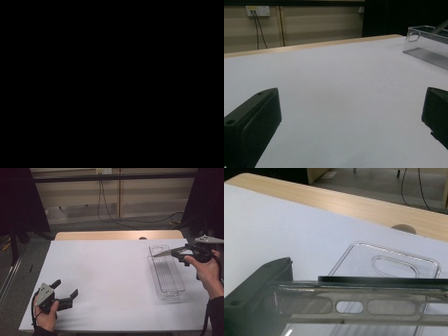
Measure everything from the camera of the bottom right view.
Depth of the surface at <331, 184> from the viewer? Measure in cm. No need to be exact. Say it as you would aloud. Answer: Two hundred four centimetres.
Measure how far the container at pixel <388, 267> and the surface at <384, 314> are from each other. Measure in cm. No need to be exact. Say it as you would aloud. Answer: Twenty-five centimetres.
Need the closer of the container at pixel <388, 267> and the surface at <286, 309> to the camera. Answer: The surface at <286, 309>.
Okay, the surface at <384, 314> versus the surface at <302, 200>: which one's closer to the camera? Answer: The surface at <384, 314>.
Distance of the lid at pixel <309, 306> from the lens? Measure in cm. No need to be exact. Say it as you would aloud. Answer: Eight centimetres.
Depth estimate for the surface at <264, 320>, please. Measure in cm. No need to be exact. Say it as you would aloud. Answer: Eight centimetres.
